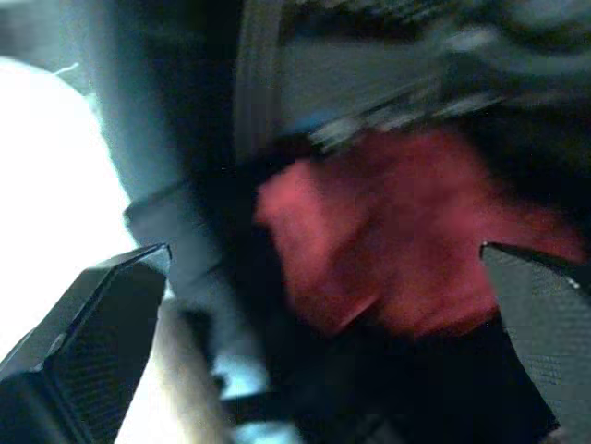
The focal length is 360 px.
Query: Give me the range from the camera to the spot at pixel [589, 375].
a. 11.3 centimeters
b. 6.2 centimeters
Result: b.
